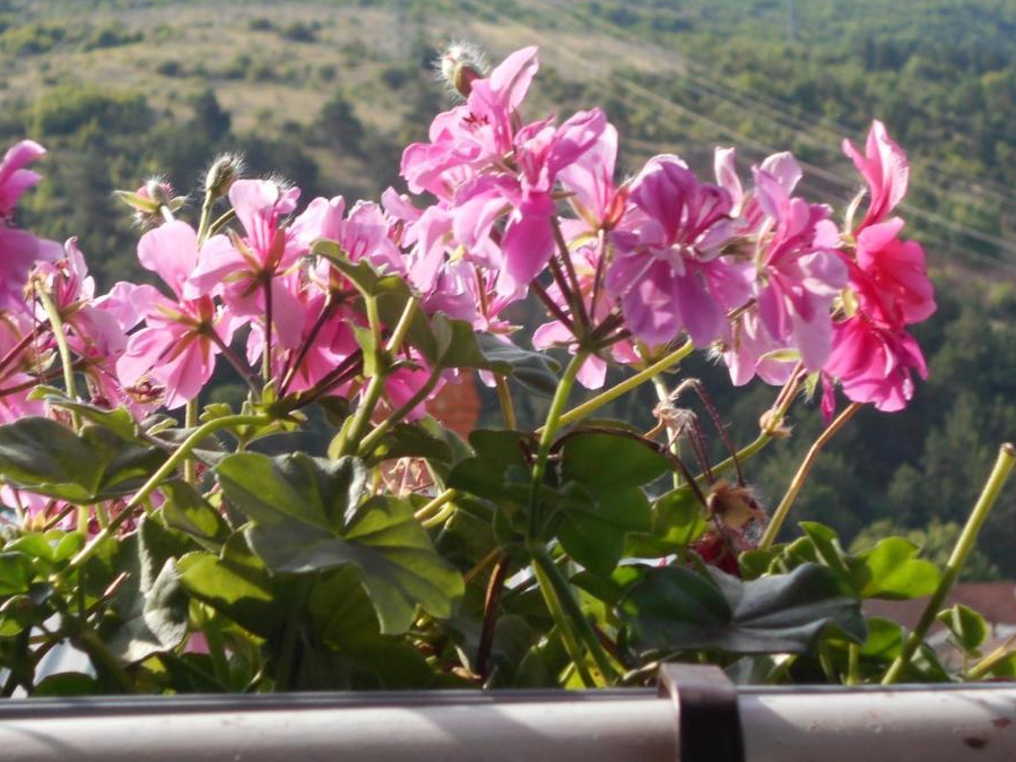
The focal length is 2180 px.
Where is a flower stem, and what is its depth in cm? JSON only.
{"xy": [956, 559], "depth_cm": 54.2}
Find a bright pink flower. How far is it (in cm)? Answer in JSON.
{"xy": [797, 270], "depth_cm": 55.7}
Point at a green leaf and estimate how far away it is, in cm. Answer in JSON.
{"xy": [339, 531], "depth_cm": 53.1}
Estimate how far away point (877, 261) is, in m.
0.58
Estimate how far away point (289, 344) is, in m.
0.61
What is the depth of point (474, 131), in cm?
58.9
